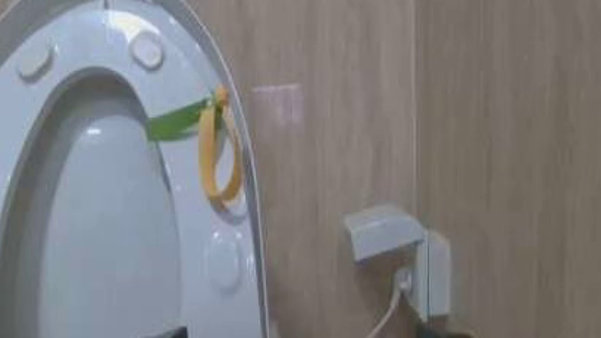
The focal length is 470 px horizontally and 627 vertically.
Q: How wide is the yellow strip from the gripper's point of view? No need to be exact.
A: about 5 cm
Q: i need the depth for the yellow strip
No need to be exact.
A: about 52 cm
